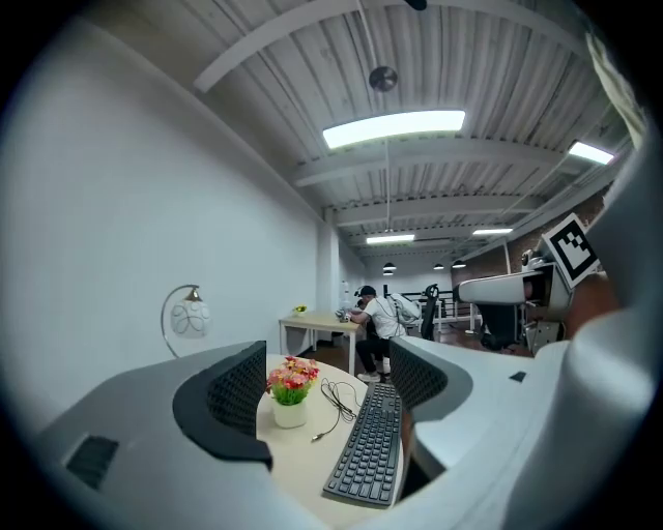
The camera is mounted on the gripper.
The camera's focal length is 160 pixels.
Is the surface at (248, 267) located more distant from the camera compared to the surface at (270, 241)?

no

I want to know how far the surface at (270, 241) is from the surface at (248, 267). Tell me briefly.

About 0.48 meters apart.

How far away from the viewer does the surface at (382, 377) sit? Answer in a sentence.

I'd say 1.64 meters.

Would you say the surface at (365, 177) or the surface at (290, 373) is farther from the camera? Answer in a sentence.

I'd go with the surface at (365, 177).

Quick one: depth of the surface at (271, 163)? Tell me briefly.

Estimated at 1.67 meters.

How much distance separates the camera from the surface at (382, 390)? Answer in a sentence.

It's roughly 0.46 meters from the lens.

